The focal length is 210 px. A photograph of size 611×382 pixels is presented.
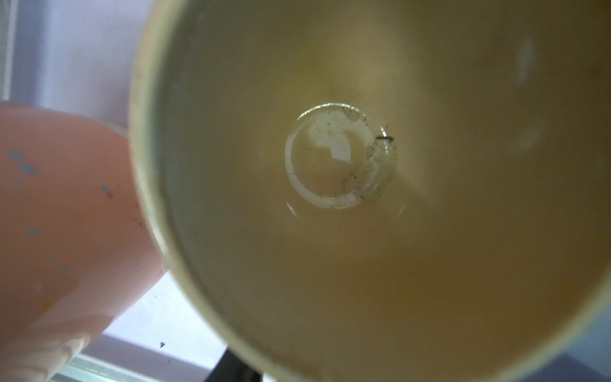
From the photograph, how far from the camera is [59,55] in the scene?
0.398 ft

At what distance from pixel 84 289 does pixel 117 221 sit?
0.064 ft

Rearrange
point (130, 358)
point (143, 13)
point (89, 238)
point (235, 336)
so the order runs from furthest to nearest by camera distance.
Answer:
point (130, 358), point (143, 13), point (89, 238), point (235, 336)

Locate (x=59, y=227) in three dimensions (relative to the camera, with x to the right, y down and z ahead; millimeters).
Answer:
(-62, 10, 55)

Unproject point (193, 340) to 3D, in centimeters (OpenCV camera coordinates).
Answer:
(-6.9, 9.3, 14.0)

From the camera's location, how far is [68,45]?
12.0 cm

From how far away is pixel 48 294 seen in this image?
52mm

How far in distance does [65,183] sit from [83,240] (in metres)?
0.02

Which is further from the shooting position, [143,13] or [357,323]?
[143,13]

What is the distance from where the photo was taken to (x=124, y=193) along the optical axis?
2.97 inches

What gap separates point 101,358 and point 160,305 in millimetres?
47

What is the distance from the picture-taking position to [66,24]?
119mm

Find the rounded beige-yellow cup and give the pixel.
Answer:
[363,198]

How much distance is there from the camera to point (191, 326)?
0.14 m

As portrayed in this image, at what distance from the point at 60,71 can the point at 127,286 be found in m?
0.13

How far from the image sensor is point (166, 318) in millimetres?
139

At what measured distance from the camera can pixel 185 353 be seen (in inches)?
5.56

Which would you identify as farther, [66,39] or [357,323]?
[66,39]
